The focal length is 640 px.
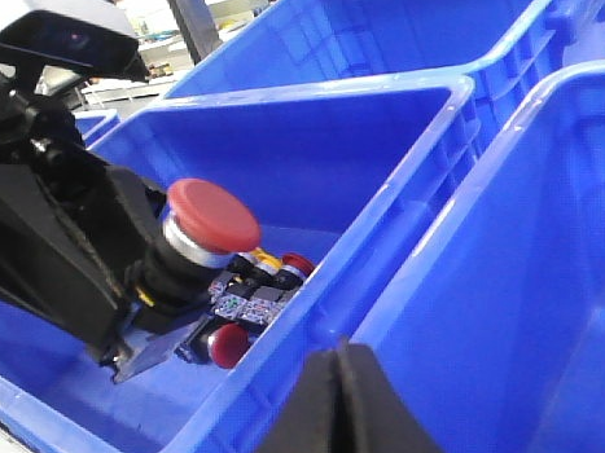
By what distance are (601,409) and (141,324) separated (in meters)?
0.286

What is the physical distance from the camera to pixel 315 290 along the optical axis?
319 millimetres

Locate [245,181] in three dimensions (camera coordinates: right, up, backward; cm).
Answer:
(-6.0, 4.7, -67.2)

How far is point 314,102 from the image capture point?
52.2 cm

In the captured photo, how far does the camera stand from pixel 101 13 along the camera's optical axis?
279mm

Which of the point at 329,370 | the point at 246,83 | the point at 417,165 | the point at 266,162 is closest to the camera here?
the point at 329,370

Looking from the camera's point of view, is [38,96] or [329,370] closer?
[329,370]

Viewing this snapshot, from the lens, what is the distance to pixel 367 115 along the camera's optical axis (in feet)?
1.626

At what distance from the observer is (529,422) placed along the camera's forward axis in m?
0.376

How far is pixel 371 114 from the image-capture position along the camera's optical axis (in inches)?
19.35

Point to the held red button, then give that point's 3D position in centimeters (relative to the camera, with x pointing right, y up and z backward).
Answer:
(213, 215), at (-3.1, 0.4, -22.3)

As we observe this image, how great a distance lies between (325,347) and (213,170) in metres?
0.405

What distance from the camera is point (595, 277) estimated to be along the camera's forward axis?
0.431 m

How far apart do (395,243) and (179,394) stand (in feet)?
0.967

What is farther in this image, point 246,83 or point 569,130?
point 246,83

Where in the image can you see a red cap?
[229, 343]

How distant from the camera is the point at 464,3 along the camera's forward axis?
0.747 metres

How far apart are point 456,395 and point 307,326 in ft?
0.266

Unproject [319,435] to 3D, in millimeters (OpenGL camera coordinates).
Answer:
(2, -27, -84)
